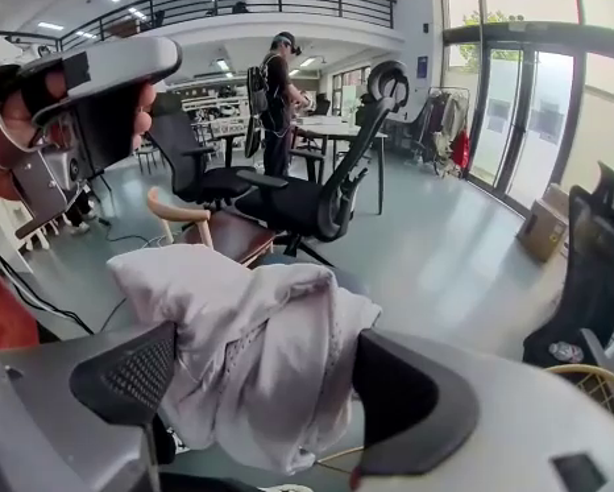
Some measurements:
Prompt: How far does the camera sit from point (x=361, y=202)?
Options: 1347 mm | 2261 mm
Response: 2261 mm

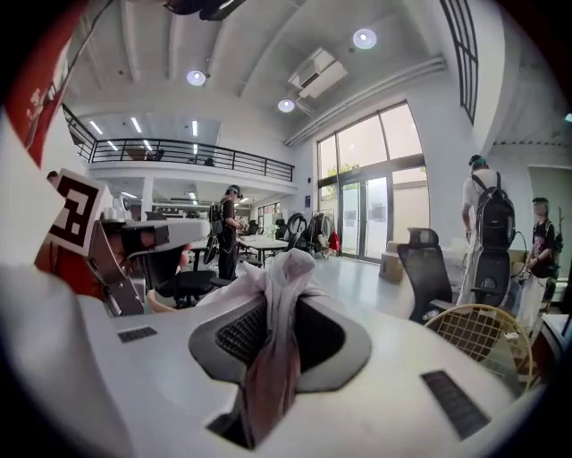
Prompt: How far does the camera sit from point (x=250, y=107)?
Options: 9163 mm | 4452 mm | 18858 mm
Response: 4452 mm

